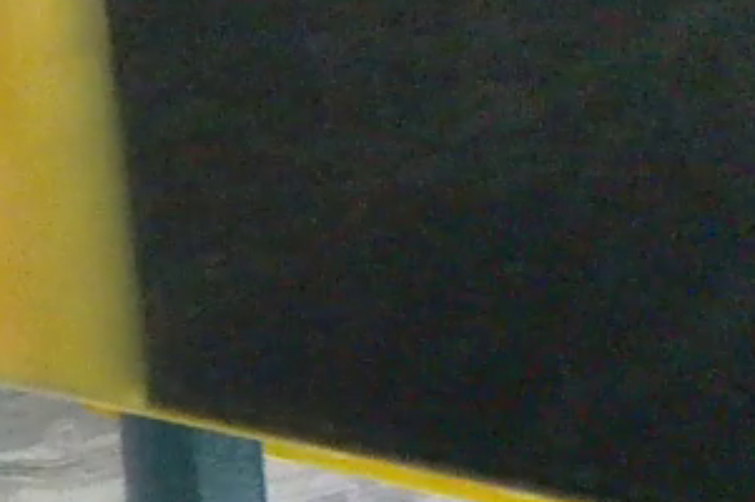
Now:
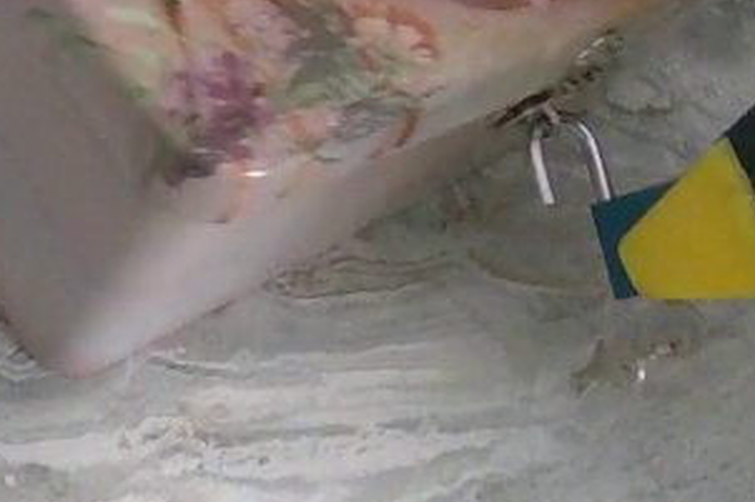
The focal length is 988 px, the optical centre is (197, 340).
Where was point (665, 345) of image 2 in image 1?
hidden
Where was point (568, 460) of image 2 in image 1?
out of view
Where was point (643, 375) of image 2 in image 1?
hidden
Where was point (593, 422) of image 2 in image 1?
hidden
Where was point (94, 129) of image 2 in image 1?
moved
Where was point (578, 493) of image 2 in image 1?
out of view
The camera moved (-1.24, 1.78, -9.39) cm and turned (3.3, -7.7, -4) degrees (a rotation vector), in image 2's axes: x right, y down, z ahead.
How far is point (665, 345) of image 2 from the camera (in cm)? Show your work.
Same point in image 1: hidden, so can't triangulate
Estimated depth ≈ 30.5 cm
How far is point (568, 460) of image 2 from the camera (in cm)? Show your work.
Same point in image 1: out of view, so can't triangulate
Estimated depth ≈ 26.9 cm
